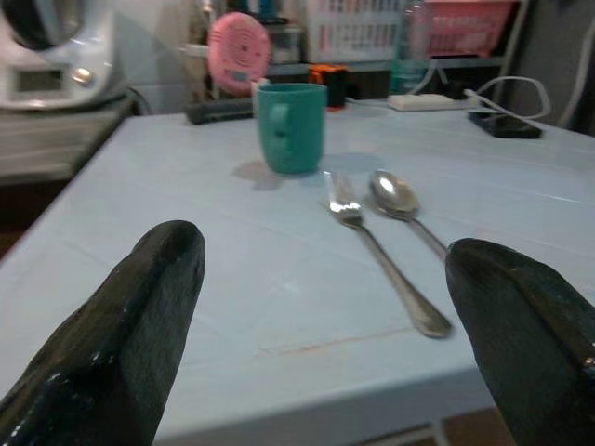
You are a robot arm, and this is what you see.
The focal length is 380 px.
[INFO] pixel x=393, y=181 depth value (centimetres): 36
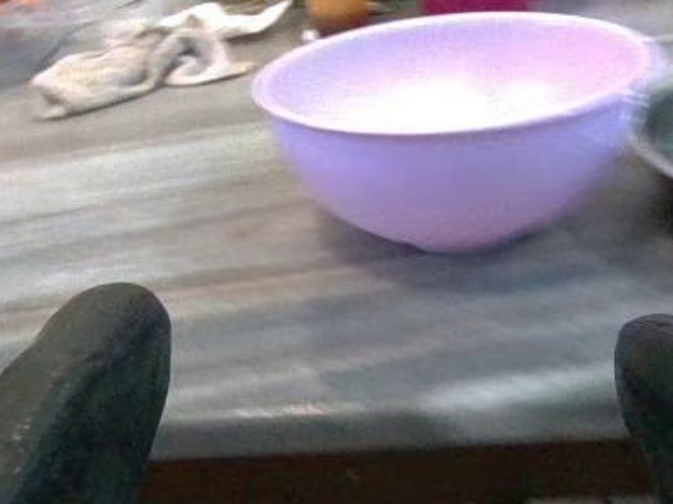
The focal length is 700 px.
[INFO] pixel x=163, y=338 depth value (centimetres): 10
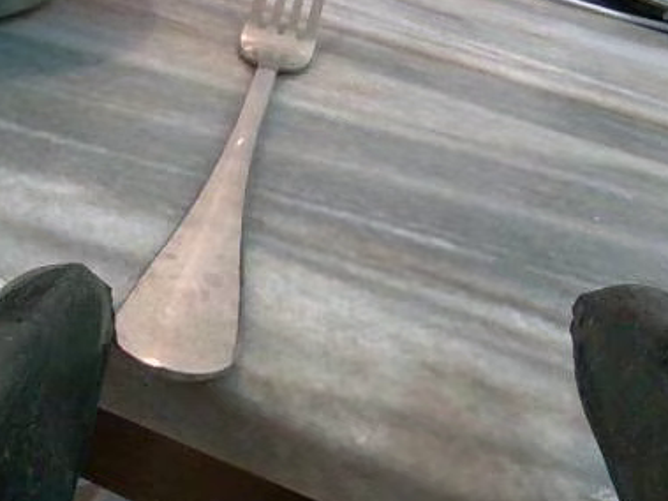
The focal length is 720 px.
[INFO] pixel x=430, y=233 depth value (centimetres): 16
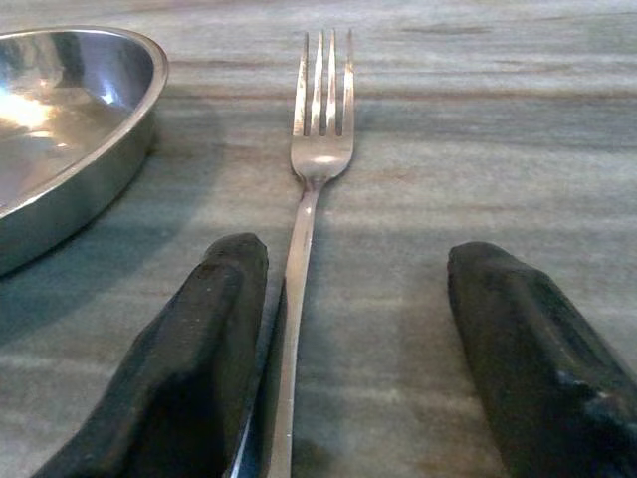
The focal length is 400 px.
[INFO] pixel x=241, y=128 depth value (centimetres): 16
